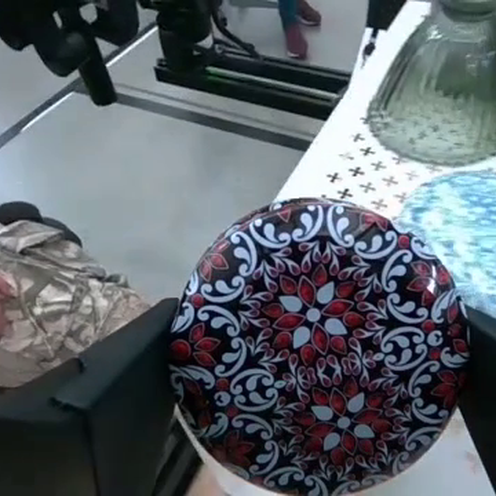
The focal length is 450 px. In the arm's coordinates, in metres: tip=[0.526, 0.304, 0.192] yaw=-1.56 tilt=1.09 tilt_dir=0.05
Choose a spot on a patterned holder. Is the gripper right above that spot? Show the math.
Patterned holder: pixel (317, 338)
Going straight down, the gripper lands at: (318, 322)
Gap right in the picture ≈ 0.000 m
Gap up in the picture ≈ -0.013 m
Picture right, in the arm's axes = (cos(yaw), sin(yaw)) = (cos(-1.56), sin(-1.56)) = (0.011, -1.000)
Picture up, in the arm's axes = (-sin(yaw), cos(yaw)) = (1.000, 0.011)
Move = gap right * picture right + gap up * picture up = 0.000 * (0.011, -1.000) + (-0.013) * (1.000, 0.011) = (-0.013, 0.000) m
New position = tip + move = (0.526, 0.304) + (-0.013, 0.000) = (0.513, 0.304) m
Length of the move = sqrt((-0.013)^2 + 0.000^2) = 0.013 m
Lined up (within 0.02 m)? 0.013 < 0.02, so yes
